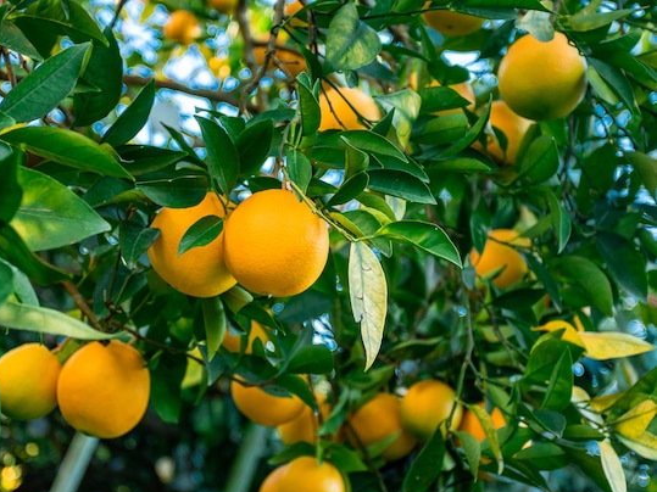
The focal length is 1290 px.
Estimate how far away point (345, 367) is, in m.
1.535
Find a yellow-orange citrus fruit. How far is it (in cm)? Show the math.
Position in the image: (276, 244)
Endpoints: (241, 202), (308, 286)
Size in pixels = √((308 − 241)² + (286 − 202)²) = 107 px
True size ≈ 8.1 cm
Depth = focal length × true size ÷ size in pixels = 1290 × 8.1 ÷ 107 = 97.7 cm
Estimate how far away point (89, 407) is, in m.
1.184
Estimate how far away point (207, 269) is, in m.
1.028
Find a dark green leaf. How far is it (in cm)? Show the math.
Position in the image: (67, 149)
Endpoints: (3, 134), (132, 177)
Size in pixels = √((132 − 3)² + (177 − 134)²) = 136 px
True size ≈ 9.6 cm
Depth = focal length × true size ÷ size in pixels = 1290 × 9.6 ÷ 136 = 91.1 cm
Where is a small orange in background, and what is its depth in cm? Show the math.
Position in the image: (501, 258)
Endpoints: (493, 283), (511, 230)
Size in pixels = √((511 − 493)² + (283 − 230)²) = 56 px
True size ≈ 6.6 cm
Depth = focal length × true size ÷ size in pixels = 1290 × 6.6 ÷ 56 = 152.0 cm
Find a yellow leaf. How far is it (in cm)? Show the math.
Position in the image: (612, 345)
Endpoints: (580, 339), (653, 347)
Size in pixels = √((653 − 580)² + (347 − 339)²) = 73 px
True size ≈ 7.2 cm
Depth = focal length × true size ÷ size in pixels = 1290 × 7.2 ÷ 73 = 127.2 cm
